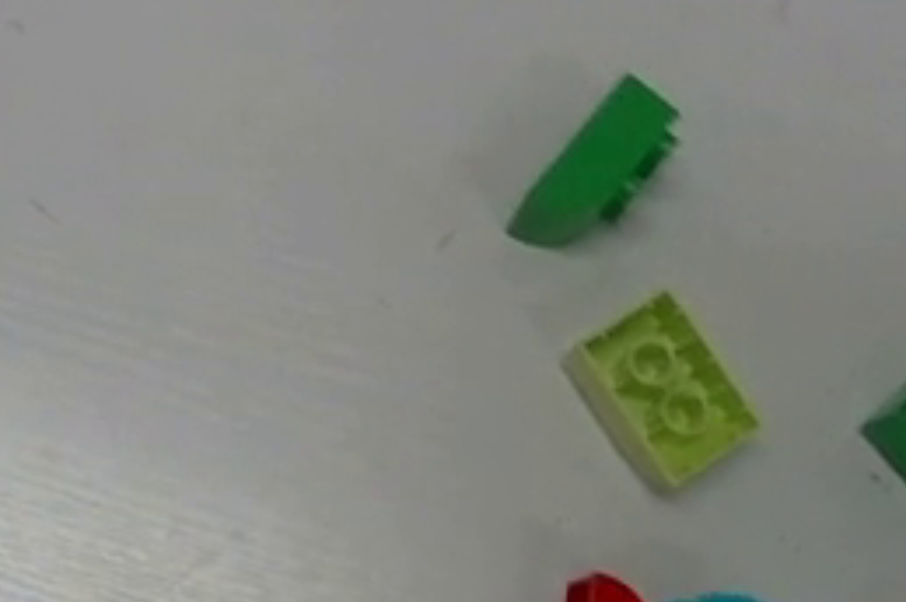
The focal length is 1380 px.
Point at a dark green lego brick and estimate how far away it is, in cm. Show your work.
Position in the image: (617, 148)
Opposite edges: (542, 242), (659, 99)
Span in the image = sqrt((659 - 542)^2 + (242 - 99)^2) = 185 px
True span ≈ 5.0 cm
Distance from the camera = focal length * true span / span in the image = 1380 * 5.0 / 185 = 37.3 cm
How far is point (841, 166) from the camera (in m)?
0.413
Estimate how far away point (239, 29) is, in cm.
40.7
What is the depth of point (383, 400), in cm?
39.1
